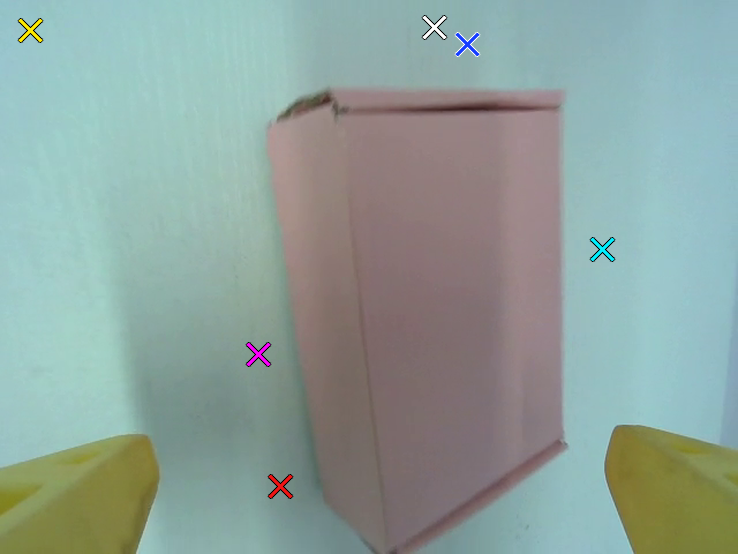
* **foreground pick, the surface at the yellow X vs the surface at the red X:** The surface at the yellow X
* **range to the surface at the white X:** 18 cm
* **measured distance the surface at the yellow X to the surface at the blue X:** 15 cm
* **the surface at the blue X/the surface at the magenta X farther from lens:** The surface at the blue X
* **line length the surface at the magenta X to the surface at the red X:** 5 cm
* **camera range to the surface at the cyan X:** 26 cm
